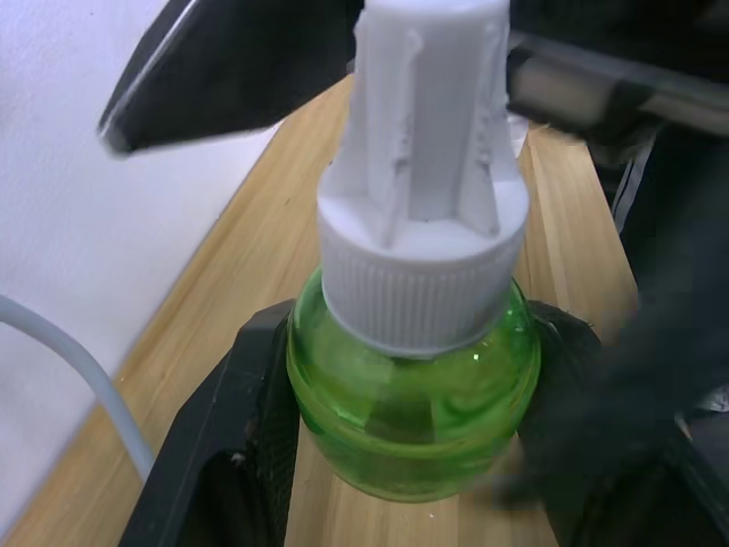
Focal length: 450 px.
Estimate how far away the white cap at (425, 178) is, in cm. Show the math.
Actual size ≈ 2.5 cm
Edges: (322, 178), (521, 178)
Apparent size = 521 - 322 = 199 px
Depth = focal length × actual size / apparent size = 450 × 2.5 / 199 = 5.7 cm
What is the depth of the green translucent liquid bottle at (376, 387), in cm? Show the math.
Actual size ≈ 3.7 cm
Edges: (291, 381), (530, 398)
Apparent size = √((530 - 291)² + (398 - 381)²) = 240 px
Depth = focal length × actual size / apparent size = 450 × 3.7 / 240 = 6.9 cm
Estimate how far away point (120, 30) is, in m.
0.212
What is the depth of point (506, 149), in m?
0.054
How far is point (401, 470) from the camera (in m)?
0.068
